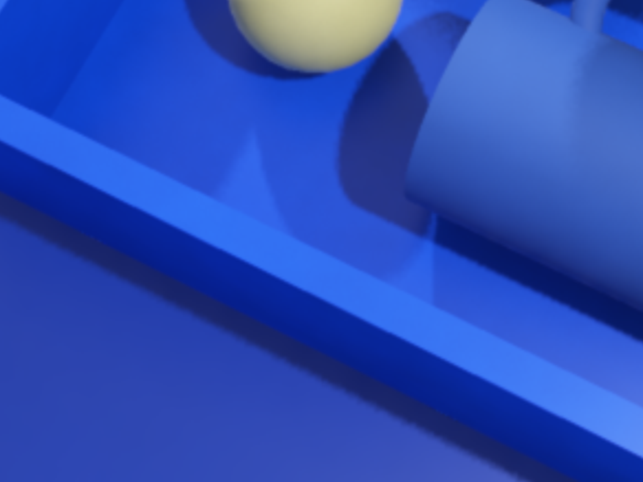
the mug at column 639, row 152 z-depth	43.7 centimetres
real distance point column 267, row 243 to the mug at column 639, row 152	10.6 centimetres
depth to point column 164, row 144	52.6 centimetres
